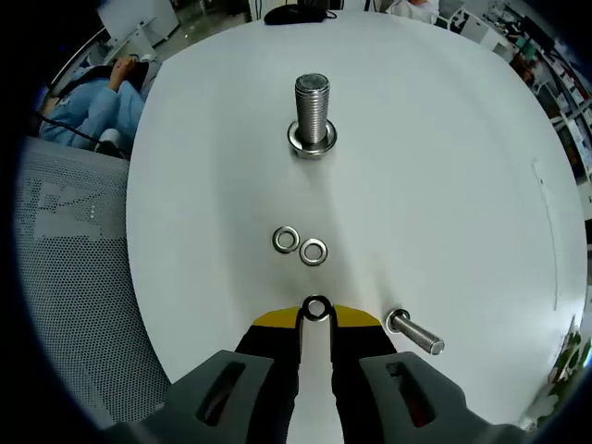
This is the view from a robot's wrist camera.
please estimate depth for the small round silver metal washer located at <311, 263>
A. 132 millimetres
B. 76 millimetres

A. 132 millimetres

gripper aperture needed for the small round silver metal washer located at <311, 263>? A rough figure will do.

19 millimetres

